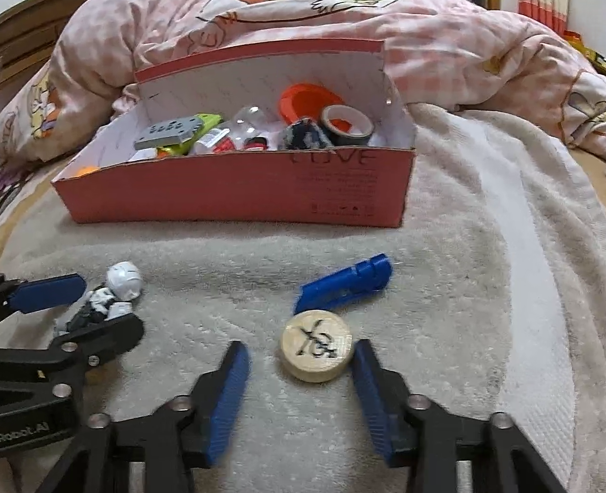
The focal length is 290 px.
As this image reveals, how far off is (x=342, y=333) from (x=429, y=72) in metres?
0.291

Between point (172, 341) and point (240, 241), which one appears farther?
point (240, 241)

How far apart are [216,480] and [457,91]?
39.4cm

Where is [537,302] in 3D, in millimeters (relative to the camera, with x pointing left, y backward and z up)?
(-131, -120, -28)

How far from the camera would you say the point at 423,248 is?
0.141 m

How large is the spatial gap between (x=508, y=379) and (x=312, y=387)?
0.298ft

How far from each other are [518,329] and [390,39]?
299 mm

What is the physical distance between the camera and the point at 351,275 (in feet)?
0.418

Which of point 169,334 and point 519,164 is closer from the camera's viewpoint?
point 169,334

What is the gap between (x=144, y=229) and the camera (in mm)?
185

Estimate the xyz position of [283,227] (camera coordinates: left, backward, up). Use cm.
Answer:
(1.1, -17.1, 1.1)

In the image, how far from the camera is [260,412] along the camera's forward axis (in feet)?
0.333

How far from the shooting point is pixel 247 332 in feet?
0.419

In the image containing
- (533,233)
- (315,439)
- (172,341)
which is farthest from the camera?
(533,233)

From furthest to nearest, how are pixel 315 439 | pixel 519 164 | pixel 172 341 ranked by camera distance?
pixel 519 164, pixel 172 341, pixel 315 439

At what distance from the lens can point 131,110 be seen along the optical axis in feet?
0.865

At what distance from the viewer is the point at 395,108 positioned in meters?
0.201

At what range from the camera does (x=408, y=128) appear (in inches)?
6.16

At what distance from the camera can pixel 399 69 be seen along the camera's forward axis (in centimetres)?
25.6

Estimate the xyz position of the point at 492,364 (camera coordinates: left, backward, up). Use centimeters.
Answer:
(-8.3, -9.9, -4.9)

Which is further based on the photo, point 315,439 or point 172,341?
point 172,341

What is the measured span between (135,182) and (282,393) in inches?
6.14

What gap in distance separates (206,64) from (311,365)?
0.295 meters
